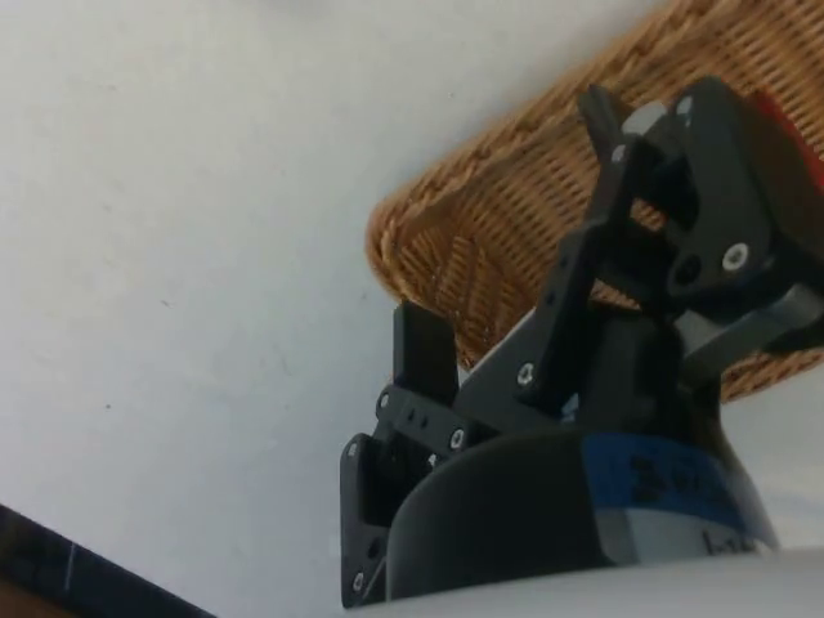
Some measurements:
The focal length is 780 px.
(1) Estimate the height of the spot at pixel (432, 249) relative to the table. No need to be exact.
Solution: 0.04 m.
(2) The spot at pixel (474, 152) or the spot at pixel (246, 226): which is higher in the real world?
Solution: The spot at pixel (474, 152).
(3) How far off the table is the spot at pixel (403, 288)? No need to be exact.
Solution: 0.06 m.
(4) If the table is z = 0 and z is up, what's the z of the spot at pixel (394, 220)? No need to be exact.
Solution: 0.06 m.
